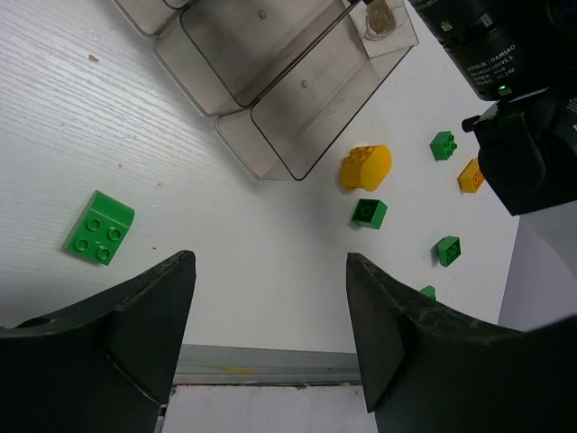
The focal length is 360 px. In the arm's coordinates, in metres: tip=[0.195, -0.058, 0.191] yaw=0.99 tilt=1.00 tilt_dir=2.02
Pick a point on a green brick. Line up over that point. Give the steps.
Green brick: pixel (99, 232)
Spot straight below the gripper: (137, 226)
Gap right in the picture ≈ -0.033 m
Gap up in the picture ≈ -0.001 m
Picture right, in the arm's axes = (cos(yaw), sin(yaw)) = (cos(0.99), sin(0.99)) = (0.549, 0.836)
Picture up, in the arm's axes = (-sin(yaw), cos(yaw)) = (-0.836, 0.549)
Move = gap right * picture right + gap up * picture up = -0.033 * (0.549, 0.836) + (-0.001) * (-0.836, 0.549) = (-0.017, -0.028) m
Goal = tip + move = (0.195, -0.058) + (-0.017, -0.028) = (0.178, -0.086) m
Length of the move = sqrt((-0.017)^2 + (-0.028)^2) = 0.033 m
Lined up already (within 0.02 m)? 0.033 >= 0.02, so no
